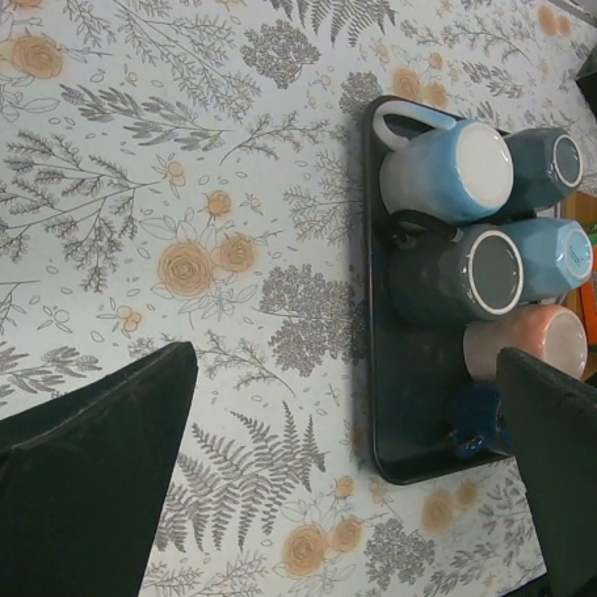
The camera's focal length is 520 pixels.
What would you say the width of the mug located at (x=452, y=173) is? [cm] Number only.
11.1

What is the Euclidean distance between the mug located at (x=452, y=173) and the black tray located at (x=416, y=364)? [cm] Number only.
18.0

